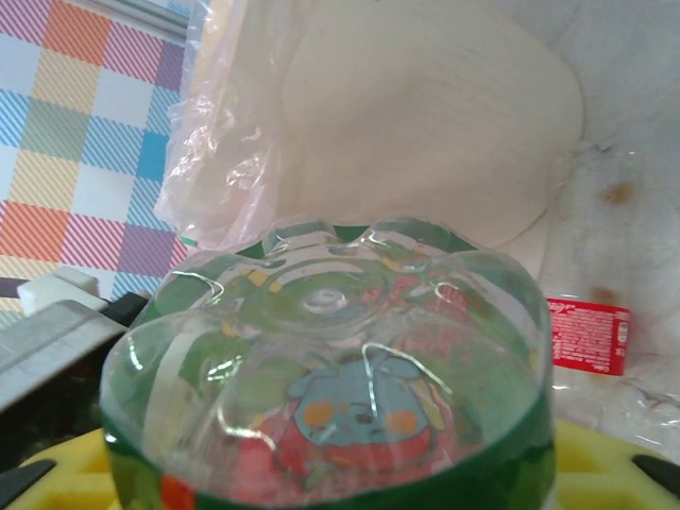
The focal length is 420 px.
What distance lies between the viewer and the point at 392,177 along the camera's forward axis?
0.291 meters

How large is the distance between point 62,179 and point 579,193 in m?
0.757

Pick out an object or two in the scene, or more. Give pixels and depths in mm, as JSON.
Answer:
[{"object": "cream bin", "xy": [425, 128], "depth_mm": 283}, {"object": "red-labelled bottle", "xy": [589, 335], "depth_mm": 272}]

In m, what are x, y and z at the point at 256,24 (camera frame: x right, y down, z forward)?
(-0.040, -0.120, 0.214)

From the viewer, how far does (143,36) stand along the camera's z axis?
0.755 m

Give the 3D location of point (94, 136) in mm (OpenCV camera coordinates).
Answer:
(-419, -209, 720)

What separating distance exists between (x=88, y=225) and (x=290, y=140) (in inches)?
24.52

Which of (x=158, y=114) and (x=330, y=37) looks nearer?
(x=330, y=37)

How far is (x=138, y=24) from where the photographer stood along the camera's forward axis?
746 mm

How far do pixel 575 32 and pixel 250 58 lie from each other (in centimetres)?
33.0

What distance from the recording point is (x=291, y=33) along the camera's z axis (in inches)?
8.79

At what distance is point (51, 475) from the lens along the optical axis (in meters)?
0.060

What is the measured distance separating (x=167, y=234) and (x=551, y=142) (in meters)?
0.655

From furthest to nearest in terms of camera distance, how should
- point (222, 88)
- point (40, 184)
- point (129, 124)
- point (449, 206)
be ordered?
point (129, 124)
point (40, 184)
point (449, 206)
point (222, 88)

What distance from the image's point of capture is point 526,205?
1.149ft

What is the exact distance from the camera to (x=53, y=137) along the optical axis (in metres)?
0.693

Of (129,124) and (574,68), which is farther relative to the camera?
(129,124)

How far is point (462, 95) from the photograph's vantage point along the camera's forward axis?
0.945 feet
